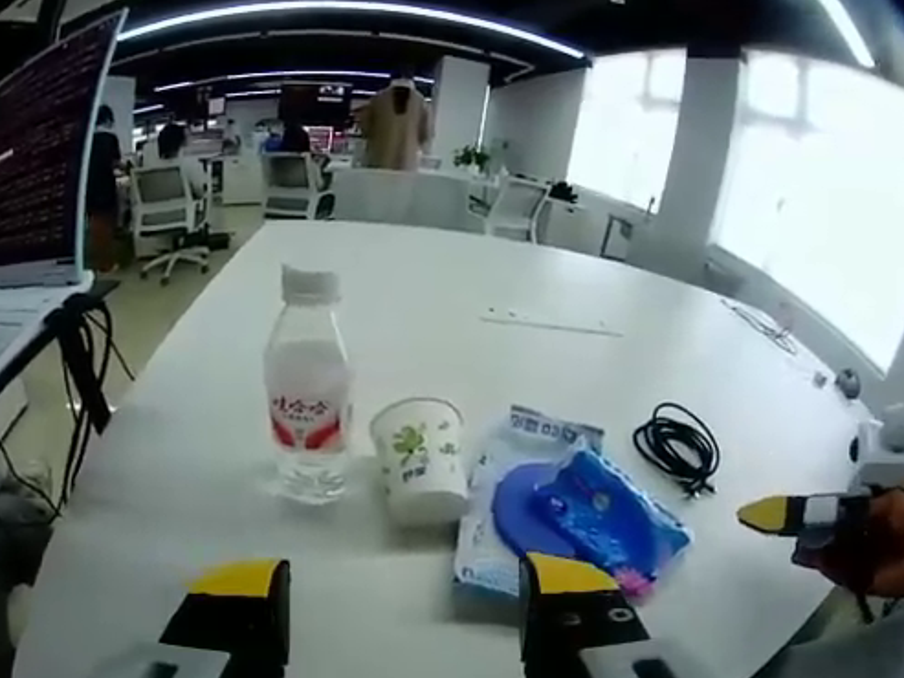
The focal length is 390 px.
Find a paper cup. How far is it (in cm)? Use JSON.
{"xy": [413, 431], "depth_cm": 26.8}
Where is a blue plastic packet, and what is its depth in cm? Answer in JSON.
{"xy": [617, 528], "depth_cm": 25.9}
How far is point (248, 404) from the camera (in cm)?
35.5
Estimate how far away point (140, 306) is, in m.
2.05
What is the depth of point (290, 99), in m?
2.39
